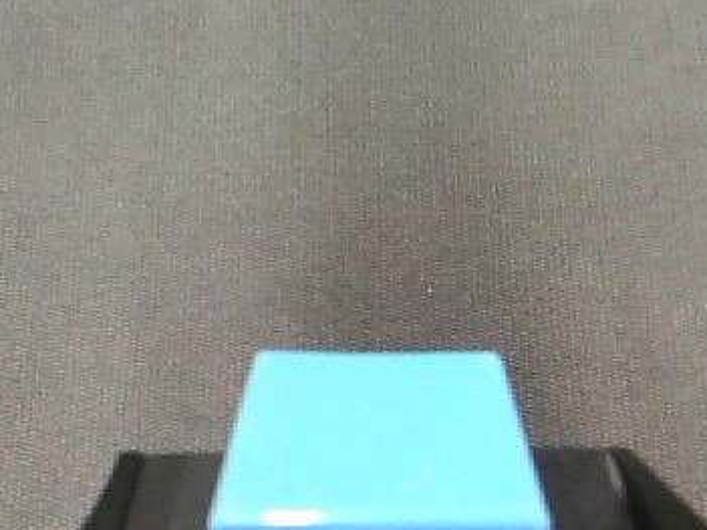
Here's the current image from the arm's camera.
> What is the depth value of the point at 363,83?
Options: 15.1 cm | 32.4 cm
32.4 cm
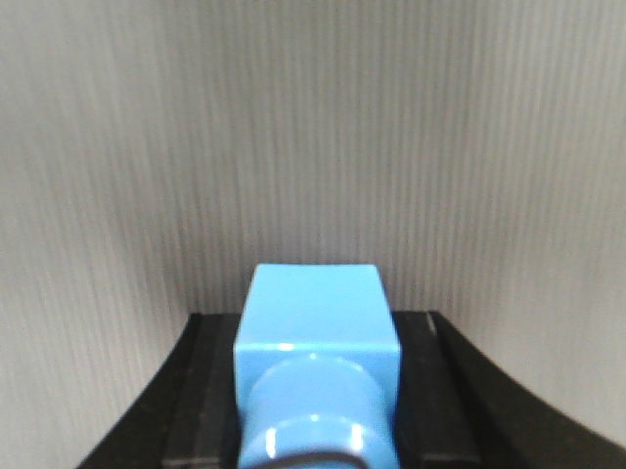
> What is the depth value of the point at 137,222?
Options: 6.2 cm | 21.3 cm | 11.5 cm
11.5 cm
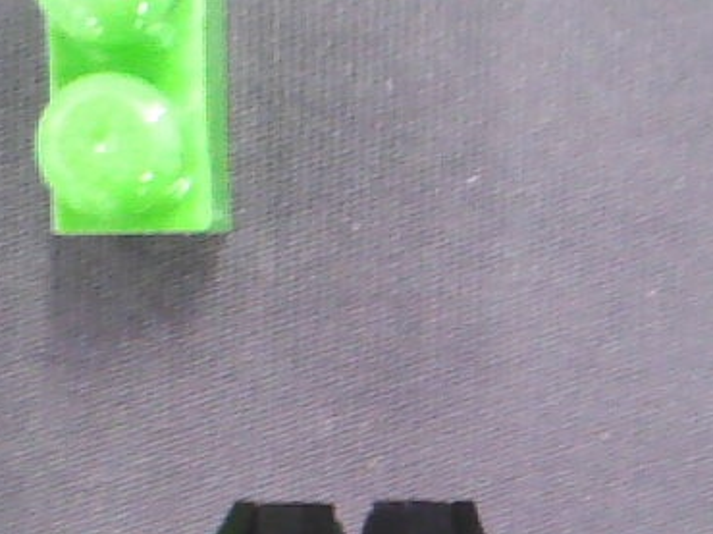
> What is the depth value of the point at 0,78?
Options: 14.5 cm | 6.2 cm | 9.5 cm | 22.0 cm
22.0 cm
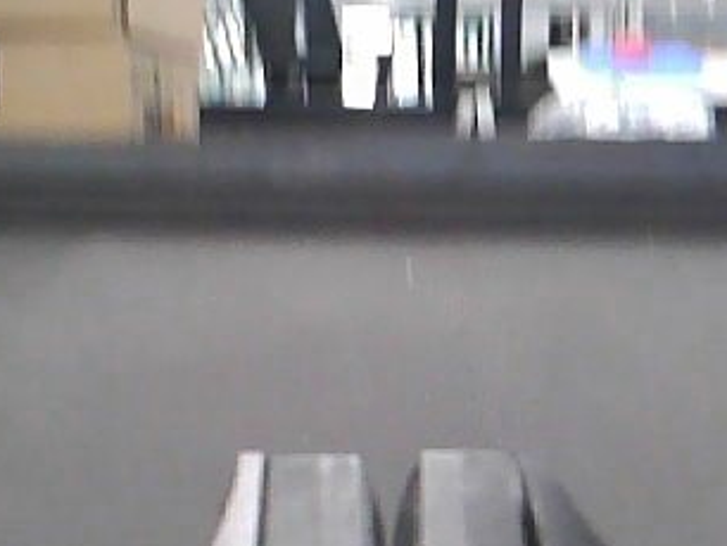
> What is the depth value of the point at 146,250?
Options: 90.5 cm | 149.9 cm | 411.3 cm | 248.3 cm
90.5 cm
